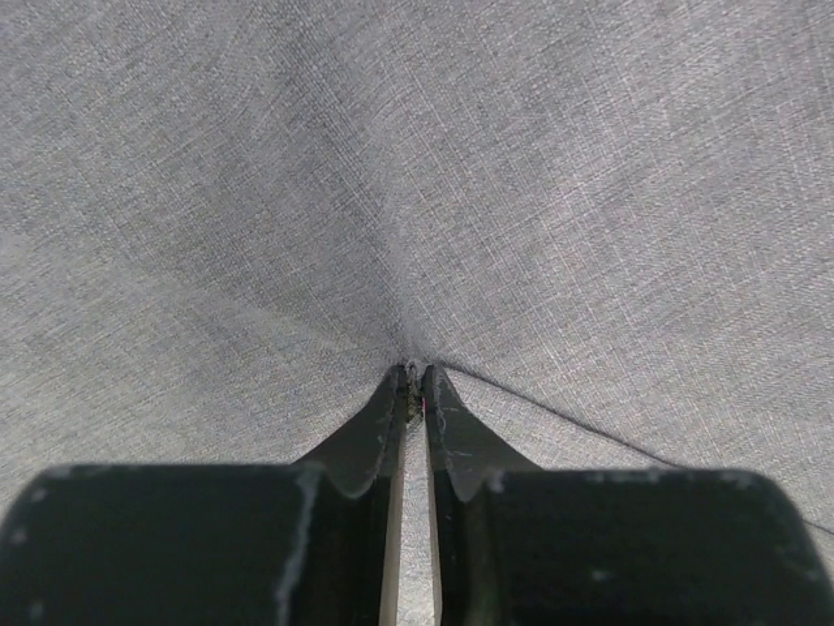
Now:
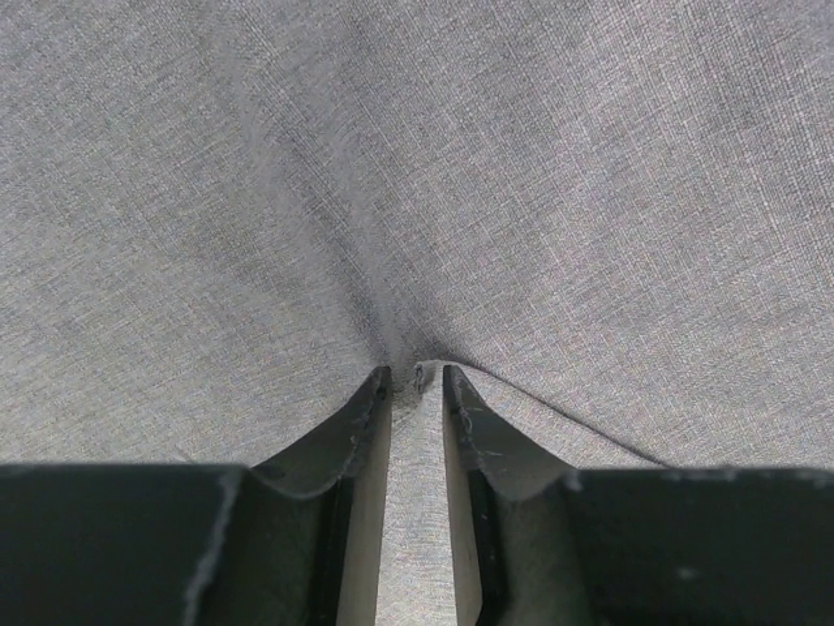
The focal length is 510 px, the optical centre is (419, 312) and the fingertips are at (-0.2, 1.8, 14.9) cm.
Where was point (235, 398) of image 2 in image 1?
[229, 416]
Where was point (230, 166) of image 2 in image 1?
[210, 166]
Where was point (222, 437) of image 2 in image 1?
[217, 457]
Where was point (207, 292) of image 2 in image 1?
[192, 304]
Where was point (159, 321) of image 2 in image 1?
[143, 332]
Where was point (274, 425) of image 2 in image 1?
[275, 446]
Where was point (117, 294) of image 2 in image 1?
[94, 303]
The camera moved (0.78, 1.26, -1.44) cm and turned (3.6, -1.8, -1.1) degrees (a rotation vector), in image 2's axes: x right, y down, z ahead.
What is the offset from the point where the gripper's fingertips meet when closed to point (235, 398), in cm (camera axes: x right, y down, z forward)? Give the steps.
Same point in image 1: (229, 416)
Lens distortion: small
Without the rotation = (229, 416) rotated by (-3.6, 1.8, 1.1) degrees = (242, 445)
Parallax in y = 445 − 398 = 47 px
Pixels from centre = 445 − 312 = 133 px
Depth = (focal length × move down − pixels from centre × move ahead) ÷ parallax = (510 × 1.26 − 133 × (-1.44)) ÷ 47 = (642.6 − (-191.52)) ÷ 47 = 834.12 ÷ 47 = 17.7 cm
Right of the camera = (x − centre x) × depth ÷ focal length = (235 − 419) × 17.7 ÷ 510 = -6.4 cm
Down from the camera = (y − centre y) × depth ÷ focal length = (398 − 312) × 17.7 ÷ 510 = 3.0 cm
Offset = (right, down, depth) − fingertips = (-6.4, 3.0, 17.7) − (-0.2, 1.8, 14.9) = (-6.2, 1.2, 2.8) cm
Would the fingertips close on that exact spot? no
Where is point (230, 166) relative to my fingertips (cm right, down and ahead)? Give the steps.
Same point in image 1: (210, 166)
Lens distortion: small
Without the rotation = (210, 166) rotated by (-3.6, 1.8, 1.1) degrees = (234, 198)
Parallax in y = 198 − 166 = 32 px
Pixels from centre = 198 − 312 = -114 px
Depth = (focal length × move down − pixels from centre × move ahead) ÷ parallax = (510 × 1.26 − (-114) × (-1.44)) ÷ 32 = (642.6 − 164.16) ÷ 32 = 478.44 ÷ 32 = 15.0 cm
Right of the camera = (x − centre x) × depth ÷ focal length = (230 − 419) × 15.0 ÷ 510 = -5.6 cm
Down from the camera = (y − centre y) × depth ÷ focal length = (166 − 312) × 15.0 ÷ 510 = -4.3 cm
Offset = (right, down, depth) − fingertips = (-5.6, -4.3, 15.0) − (-0.2, 1.8, 14.9) = (-5.4, -6.1, 0.1) cm
Would the fingertips close on that exact spot? no
